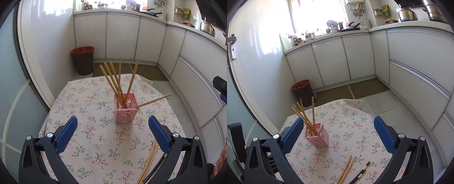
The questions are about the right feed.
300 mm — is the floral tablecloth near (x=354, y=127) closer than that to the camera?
no
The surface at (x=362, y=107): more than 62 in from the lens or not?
no
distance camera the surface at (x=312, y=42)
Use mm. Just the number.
948
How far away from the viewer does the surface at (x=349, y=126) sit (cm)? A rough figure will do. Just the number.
43
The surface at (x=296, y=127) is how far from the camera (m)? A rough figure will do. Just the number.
0.09
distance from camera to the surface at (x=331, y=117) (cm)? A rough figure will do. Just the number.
50
